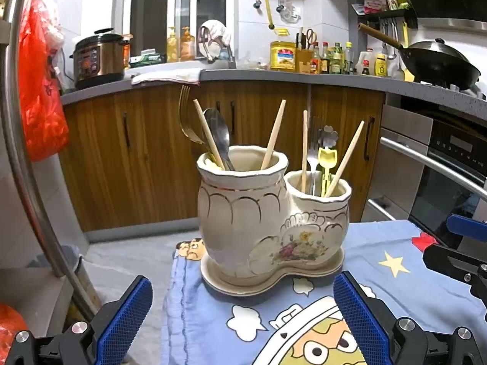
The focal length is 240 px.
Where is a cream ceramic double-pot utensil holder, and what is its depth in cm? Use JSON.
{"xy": [263, 231], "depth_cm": 20.8}
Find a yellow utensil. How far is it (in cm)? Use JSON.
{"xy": [327, 156], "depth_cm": 27.4}
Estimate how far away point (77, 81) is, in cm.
76.4
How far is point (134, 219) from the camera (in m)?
1.096
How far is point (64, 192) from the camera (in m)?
0.880
